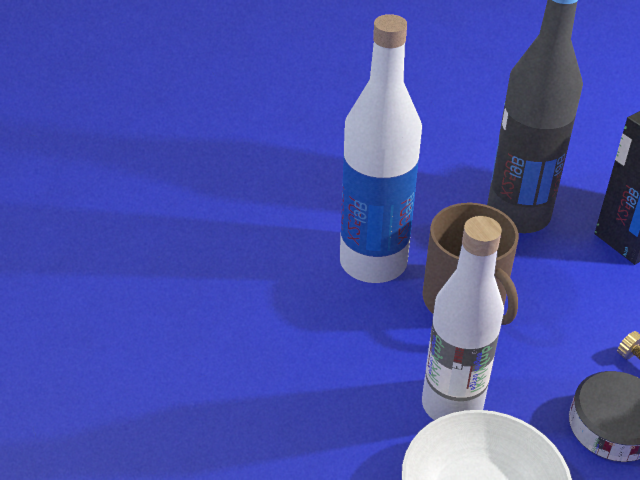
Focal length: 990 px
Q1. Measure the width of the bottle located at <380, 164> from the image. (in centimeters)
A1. 7 cm

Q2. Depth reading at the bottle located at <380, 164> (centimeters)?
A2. 96 cm

